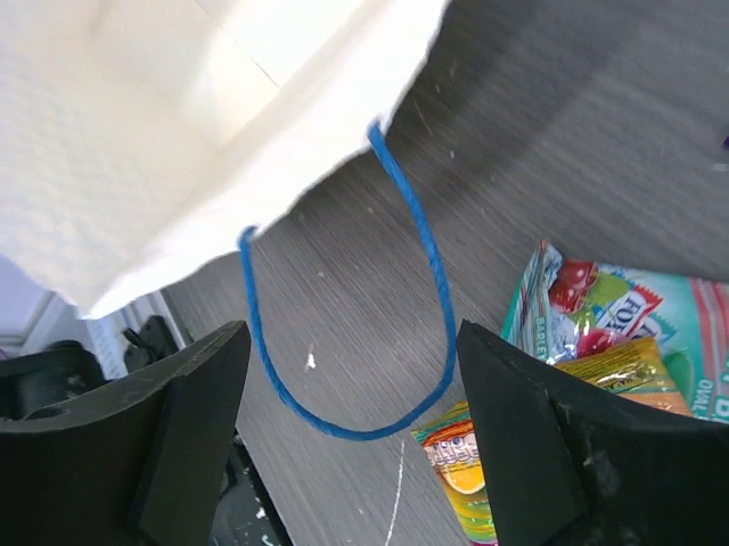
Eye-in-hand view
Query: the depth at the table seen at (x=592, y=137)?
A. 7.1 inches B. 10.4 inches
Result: B
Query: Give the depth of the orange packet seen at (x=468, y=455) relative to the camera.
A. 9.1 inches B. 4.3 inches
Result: A
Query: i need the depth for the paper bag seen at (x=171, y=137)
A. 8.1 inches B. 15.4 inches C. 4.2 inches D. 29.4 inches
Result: B
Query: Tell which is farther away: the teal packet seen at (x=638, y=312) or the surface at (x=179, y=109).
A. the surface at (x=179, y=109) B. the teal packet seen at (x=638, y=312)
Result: A
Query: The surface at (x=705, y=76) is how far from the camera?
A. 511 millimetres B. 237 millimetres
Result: B
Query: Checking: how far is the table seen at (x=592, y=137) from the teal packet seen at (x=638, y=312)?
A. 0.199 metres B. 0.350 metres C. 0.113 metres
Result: C
